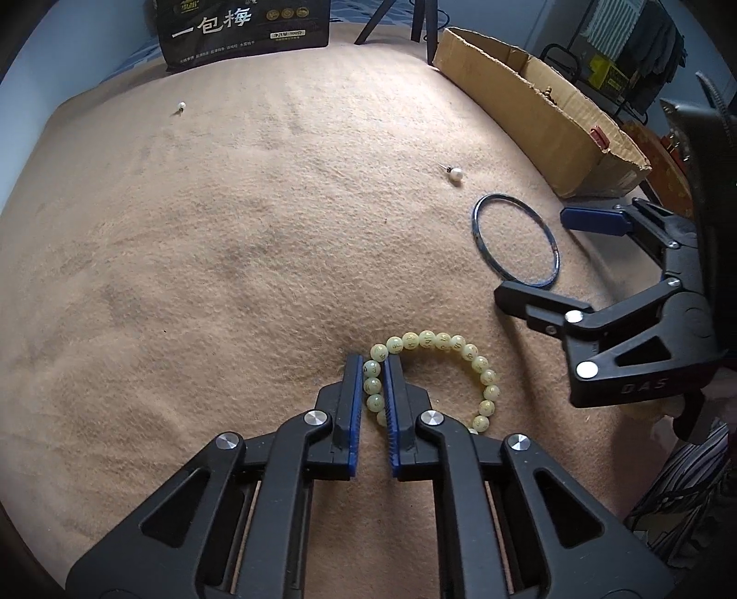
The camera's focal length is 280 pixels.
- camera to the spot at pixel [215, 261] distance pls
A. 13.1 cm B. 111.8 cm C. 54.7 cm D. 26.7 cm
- A. 13.1 cm
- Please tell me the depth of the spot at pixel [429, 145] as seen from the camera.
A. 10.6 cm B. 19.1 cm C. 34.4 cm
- B. 19.1 cm
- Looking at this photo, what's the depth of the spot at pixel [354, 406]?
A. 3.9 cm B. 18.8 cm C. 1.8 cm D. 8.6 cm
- D. 8.6 cm
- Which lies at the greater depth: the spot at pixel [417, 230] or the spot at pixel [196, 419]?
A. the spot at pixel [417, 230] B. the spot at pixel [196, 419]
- A. the spot at pixel [417, 230]
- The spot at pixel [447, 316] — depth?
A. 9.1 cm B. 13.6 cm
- B. 13.6 cm
